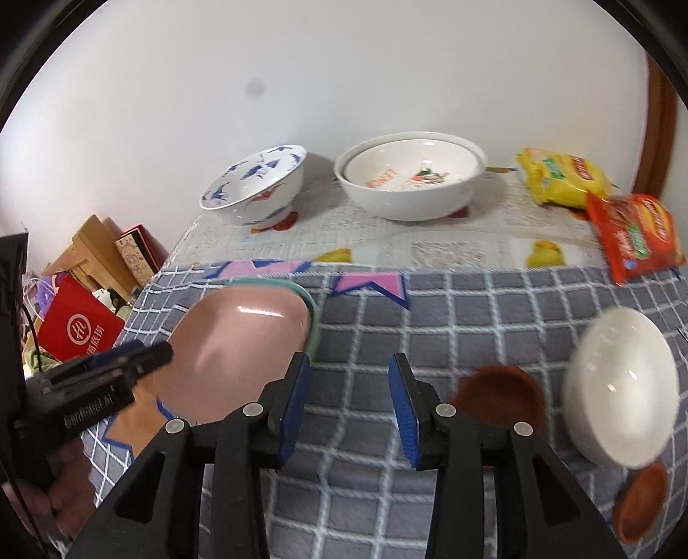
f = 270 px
i need the depth for point (405, 422)
Answer in mm. Use a full sentence.
Answer:
In this image, the depth of point (405, 422) is roughly 81 mm.
Is the pink plate located at (241, 344) less than 550 mm out from the lens? Reply YES or NO.
Answer:
YES
Estimate depth: point (505, 249). Answer in mm. Use a full sentence.
Answer:
In this image, the depth of point (505, 249) is roughly 249 mm.
How much distance lies between the pink plate located at (241, 344) and point (345, 236), point to point? Answer in mm. Use a full sentence.
Answer:
The vector from the pink plate located at (241, 344) to point (345, 236) has a length of 178 mm.
